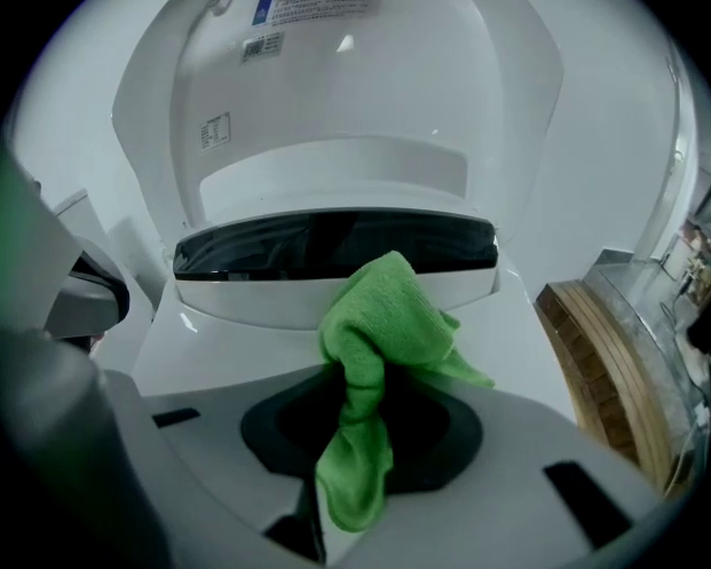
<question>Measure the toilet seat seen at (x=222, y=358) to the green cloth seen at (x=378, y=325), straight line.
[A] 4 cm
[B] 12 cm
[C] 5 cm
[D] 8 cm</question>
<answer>[B]</answer>
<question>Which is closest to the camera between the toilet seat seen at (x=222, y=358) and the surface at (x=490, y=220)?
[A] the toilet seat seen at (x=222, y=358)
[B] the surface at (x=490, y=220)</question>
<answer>[A]</answer>
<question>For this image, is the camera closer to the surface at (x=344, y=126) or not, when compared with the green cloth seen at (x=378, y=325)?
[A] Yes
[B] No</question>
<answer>[B]</answer>
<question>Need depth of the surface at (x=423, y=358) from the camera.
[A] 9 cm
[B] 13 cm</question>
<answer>[A]</answer>
